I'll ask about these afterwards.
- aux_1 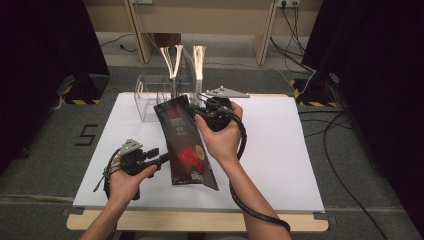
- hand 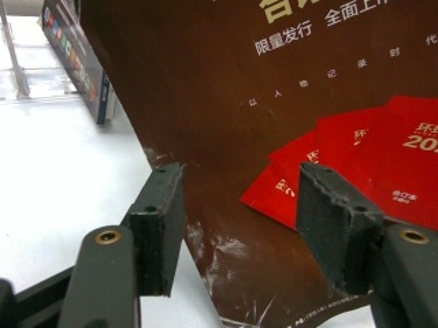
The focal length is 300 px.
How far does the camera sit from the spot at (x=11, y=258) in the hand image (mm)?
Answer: 177 millimetres.
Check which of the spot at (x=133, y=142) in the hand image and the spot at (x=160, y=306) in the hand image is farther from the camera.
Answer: The spot at (x=133, y=142) in the hand image.
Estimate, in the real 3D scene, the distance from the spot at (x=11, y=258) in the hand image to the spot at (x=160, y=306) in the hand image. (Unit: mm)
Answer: 95 millimetres.
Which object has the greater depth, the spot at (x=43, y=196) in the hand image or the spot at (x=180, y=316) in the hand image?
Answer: The spot at (x=43, y=196) in the hand image.
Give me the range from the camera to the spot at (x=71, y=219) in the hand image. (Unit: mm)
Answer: 204 millimetres.
